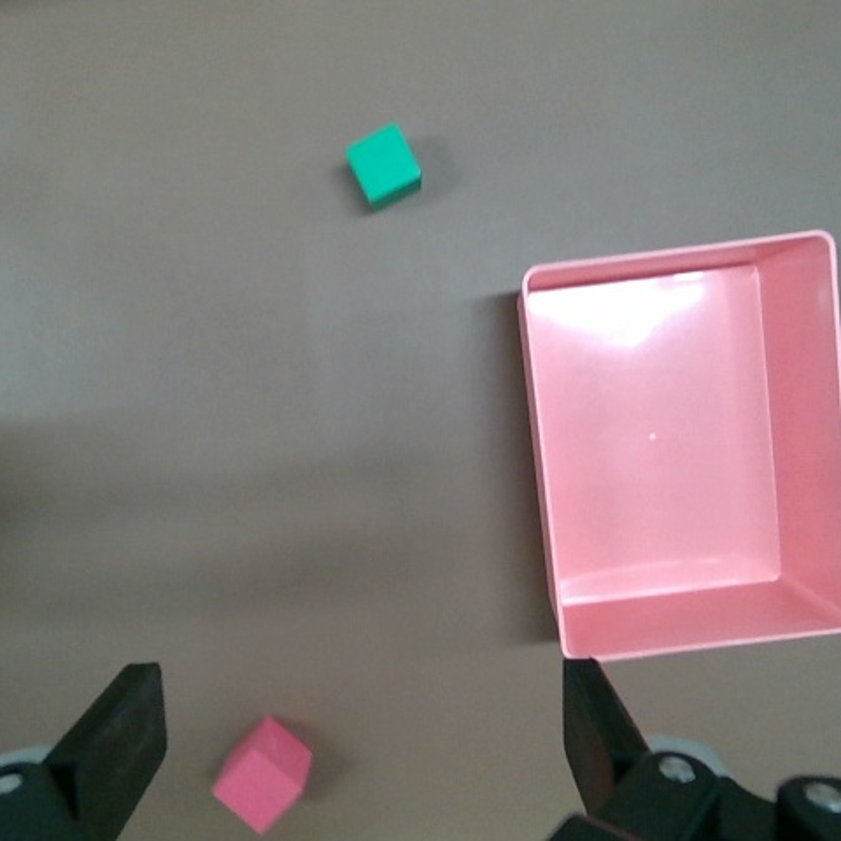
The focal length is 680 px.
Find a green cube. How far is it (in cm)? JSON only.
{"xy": [388, 170], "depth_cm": 57.7}
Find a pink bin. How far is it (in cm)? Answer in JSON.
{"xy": [687, 377], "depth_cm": 62.5}
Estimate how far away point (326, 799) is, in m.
0.68
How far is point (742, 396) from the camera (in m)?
0.63
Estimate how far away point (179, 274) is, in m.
0.63
